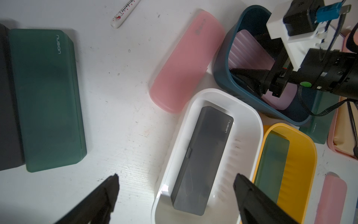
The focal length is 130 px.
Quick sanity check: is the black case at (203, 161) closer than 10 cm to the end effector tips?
no
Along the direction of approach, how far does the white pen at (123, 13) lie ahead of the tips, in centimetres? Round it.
22
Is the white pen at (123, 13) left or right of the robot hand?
left
